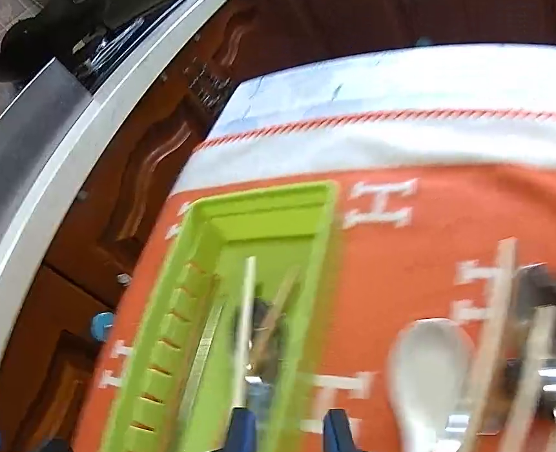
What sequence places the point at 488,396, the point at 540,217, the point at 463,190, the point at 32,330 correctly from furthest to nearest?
the point at 32,330
the point at 463,190
the point at 540,217
the point at 488,396

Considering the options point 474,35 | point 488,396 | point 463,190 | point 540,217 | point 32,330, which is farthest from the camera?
point 474,35

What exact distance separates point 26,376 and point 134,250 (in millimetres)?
221

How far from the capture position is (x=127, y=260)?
0.494 meters

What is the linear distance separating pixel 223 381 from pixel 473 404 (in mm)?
157

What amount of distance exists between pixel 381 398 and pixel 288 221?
0.141m

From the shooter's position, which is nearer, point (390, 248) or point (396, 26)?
point (390, 248)

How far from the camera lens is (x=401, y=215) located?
0.269 m

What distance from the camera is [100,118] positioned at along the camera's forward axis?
0.443 metres

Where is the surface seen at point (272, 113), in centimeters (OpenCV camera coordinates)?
(-0.7, -12.8, 43.8)

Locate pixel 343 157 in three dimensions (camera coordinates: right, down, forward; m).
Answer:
(0.054, -0.059, 0.332)

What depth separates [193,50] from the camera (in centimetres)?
63.5

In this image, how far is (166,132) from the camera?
579mm

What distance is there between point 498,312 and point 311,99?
1.026 feet

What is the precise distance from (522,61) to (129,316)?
46.5 cm

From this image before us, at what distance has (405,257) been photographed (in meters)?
0.248

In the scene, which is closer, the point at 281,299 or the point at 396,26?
the point at 281,299

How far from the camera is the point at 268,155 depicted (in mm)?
380

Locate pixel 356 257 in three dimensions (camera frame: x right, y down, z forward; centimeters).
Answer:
(5.3, 2.1, 26.4)

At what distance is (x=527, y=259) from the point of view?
0.209 metres

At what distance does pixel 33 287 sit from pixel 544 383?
0.451m

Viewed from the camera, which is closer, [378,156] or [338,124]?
[378,156]

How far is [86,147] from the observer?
1.387ft
